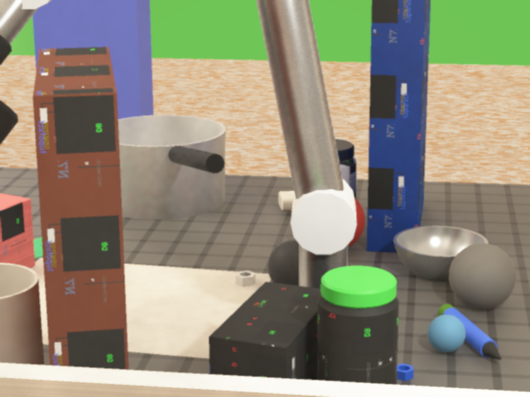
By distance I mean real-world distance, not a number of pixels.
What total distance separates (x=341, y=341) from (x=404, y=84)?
0.44 metres

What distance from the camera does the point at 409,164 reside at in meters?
1.34

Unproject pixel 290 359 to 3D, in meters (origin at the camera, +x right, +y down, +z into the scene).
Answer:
(0.020, 0.129, 0.960)

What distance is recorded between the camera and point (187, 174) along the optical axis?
4.897 ft

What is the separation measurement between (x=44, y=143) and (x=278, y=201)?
74.7 cm

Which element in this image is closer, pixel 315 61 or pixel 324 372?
pixel 324 372

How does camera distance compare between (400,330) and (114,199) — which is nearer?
(114,199)

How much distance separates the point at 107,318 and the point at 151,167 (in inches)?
24.28

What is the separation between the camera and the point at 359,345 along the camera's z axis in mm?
959

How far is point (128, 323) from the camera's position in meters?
1.19

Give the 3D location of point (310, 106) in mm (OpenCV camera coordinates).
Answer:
(40, -82, 1067)

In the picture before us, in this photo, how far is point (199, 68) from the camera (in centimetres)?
560.5

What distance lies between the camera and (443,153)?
13.514 ft

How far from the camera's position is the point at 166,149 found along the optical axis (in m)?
1.47

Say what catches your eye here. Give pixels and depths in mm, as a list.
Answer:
- ball [446, 333]: 1098 mm
- jar [358, 326]: 954 mm

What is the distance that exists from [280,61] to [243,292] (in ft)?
0.99

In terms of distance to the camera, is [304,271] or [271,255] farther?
[271,255]

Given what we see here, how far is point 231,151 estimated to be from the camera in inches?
163.62
